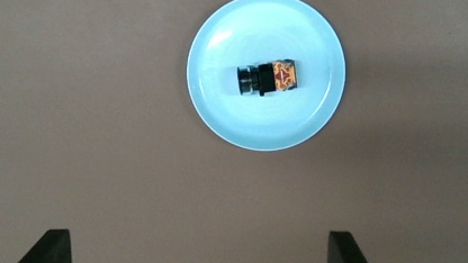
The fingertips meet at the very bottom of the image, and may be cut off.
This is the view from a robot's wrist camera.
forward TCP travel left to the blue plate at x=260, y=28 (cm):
37
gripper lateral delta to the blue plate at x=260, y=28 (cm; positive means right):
5
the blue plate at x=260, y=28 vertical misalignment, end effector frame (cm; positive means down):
-10
